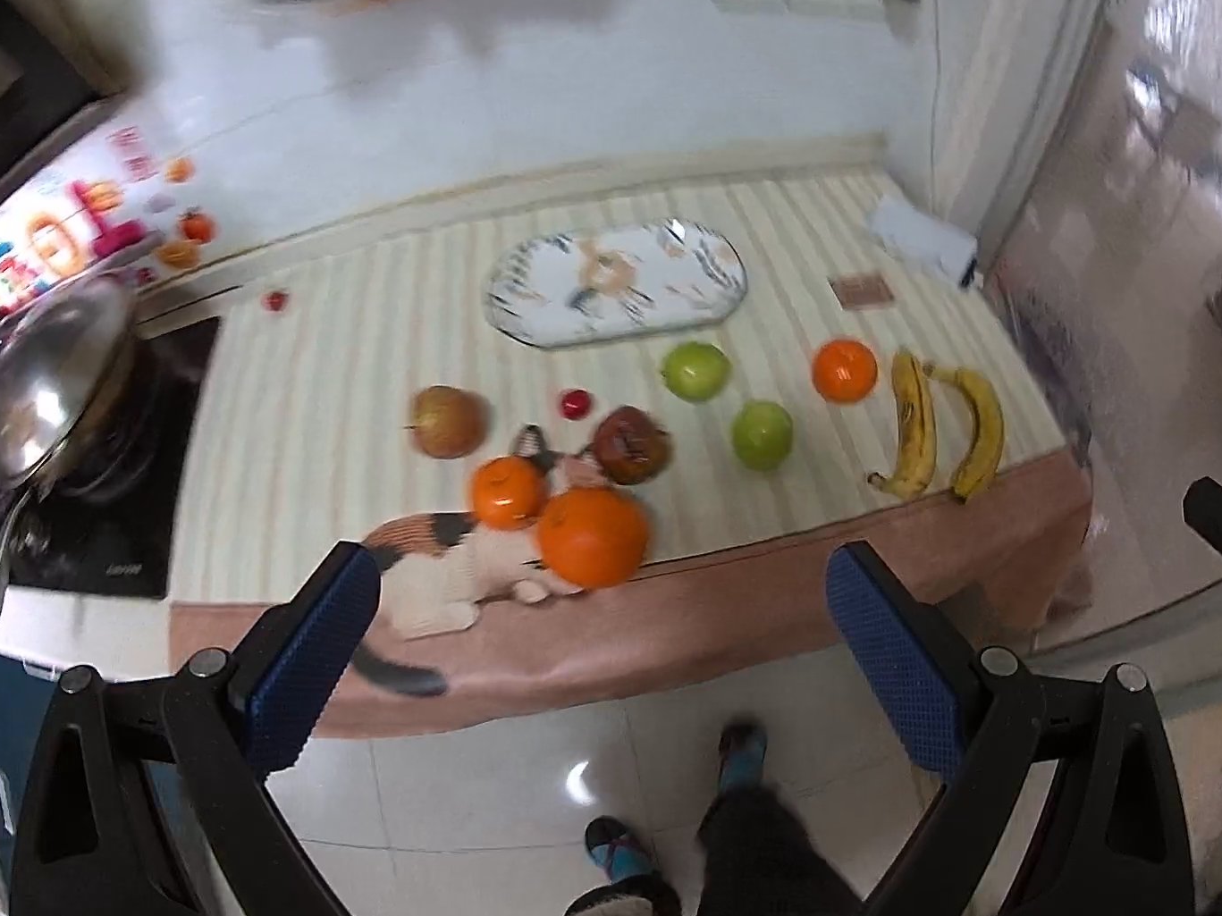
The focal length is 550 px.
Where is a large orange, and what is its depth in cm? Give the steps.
Pixel: (594, 534)
Opposite edges: (542, 514), (643, 557)
Size in the image = sqrt((643 - 542)^2 + (557 - 514)^2) = 110 px
Actual size ≈ 8.0 cm
Depth = focal length * actual size / size in the image = 550 * 8.0 / 110 = 40.0 cm
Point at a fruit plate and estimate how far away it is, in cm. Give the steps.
Pixel: (569, 289)
Opposite edges: (484, 301), (742, 264)
Size in the image = sqrt((742 - 484)^2 + (301 - 264)^2) = 261 px
Actual size ≈ 28.0 cm
Depth = focal length * actual size / size in the image = 550 * 28.0 / 261 = 59.0 cm
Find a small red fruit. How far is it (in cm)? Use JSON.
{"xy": [575, 401], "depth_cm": 49.7}
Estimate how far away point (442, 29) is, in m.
0.474
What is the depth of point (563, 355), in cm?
55.0
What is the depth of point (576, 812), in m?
0.880
